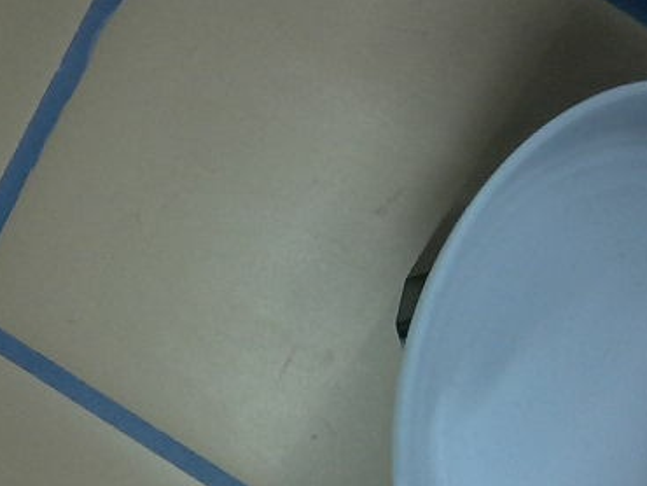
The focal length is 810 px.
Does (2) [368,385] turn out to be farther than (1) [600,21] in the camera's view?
Yes

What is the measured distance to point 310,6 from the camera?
11.70 inches

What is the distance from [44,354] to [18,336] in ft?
0.042

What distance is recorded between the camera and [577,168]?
0.238 m

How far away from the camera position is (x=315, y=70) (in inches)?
11.82

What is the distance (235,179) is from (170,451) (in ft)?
0.376

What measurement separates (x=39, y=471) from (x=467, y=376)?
0.195 metres

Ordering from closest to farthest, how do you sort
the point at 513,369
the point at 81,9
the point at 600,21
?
the point at 513,369, the point at 600,21, the point at 81,9

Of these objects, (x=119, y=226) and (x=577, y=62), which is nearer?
(x=577, y=62)

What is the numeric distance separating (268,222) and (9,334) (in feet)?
0.386

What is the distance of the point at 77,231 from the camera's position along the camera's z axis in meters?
0.321

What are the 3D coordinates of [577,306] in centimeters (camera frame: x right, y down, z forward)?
(8.2, 2.1, 26.2)

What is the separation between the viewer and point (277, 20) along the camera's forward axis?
299 mm

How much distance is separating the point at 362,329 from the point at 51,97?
149mm

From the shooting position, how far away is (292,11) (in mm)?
298

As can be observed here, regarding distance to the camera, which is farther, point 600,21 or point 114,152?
point 114,152

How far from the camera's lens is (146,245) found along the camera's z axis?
1.043ft

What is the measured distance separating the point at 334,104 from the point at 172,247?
8.4 centimetres

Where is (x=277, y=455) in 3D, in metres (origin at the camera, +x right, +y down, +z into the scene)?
(-0.019, 0.085, 0.323)

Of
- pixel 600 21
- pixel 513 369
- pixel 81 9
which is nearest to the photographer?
pixel 513 369

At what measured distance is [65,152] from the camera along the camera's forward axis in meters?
0.317

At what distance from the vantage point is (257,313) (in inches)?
12.44

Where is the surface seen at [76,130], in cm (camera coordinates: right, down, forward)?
(-9.5, -4.3, 31.5)
